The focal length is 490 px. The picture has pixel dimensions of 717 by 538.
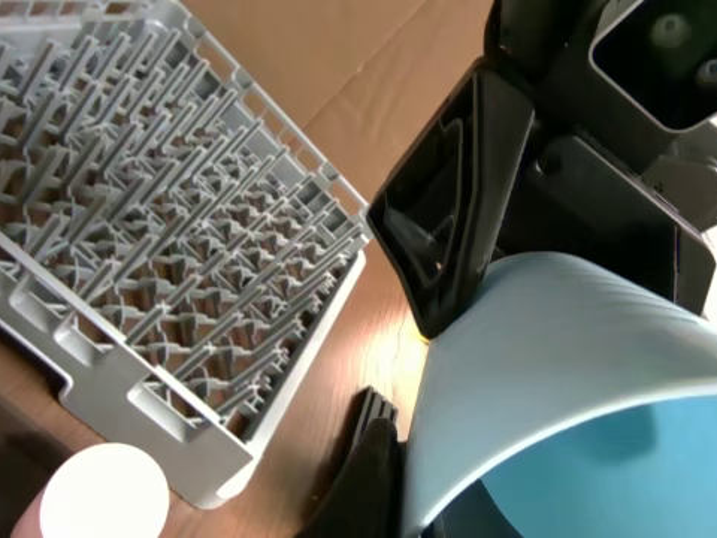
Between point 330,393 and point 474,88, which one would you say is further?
point 330,393

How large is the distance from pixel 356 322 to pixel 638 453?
0.673 meters

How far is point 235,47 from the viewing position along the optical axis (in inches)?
33.44

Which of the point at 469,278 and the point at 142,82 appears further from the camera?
the point at 142,82

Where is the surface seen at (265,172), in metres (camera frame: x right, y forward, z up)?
(-0.139, 0.756, 0.146)

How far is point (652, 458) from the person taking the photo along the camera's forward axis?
106mm

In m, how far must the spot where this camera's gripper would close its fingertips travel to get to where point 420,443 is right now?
0.023

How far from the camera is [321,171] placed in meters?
0.773

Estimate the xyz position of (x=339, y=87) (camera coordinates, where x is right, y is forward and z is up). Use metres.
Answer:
(-0.029, 0.840, 0.311)

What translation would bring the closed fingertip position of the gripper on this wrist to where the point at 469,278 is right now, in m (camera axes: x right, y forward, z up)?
(0.019, 0.023, 0.031)

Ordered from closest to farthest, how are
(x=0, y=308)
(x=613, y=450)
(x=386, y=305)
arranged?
(x=613, y=450)
(x=0, y=308)
(x=386, y=305)

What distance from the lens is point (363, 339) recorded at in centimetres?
76.8

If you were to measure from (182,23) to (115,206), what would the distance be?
0.335 meters

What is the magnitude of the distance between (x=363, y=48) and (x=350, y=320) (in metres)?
0.445

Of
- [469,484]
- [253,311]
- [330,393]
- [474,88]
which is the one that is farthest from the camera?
[330,393]

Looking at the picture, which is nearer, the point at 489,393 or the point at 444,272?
the point at 489,393

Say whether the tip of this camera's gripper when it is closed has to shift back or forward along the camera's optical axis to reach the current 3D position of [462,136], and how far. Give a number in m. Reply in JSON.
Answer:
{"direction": "forward", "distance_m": 0.048}

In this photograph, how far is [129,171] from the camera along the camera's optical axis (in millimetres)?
592

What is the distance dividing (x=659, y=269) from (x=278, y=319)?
20.30 inches

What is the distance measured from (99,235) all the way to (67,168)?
7.4 centimetres

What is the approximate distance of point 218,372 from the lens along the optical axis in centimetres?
53.4

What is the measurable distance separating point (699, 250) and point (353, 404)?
1.855ft

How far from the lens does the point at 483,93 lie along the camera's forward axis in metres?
0.138

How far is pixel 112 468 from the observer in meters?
0.341

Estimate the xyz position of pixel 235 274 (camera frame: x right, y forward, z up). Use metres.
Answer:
(-0.150, 0.621, -0.007)

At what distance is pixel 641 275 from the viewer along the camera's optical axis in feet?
0.511

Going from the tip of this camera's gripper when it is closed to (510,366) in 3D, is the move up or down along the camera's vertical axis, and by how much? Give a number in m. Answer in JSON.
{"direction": "up", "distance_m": 0.019}
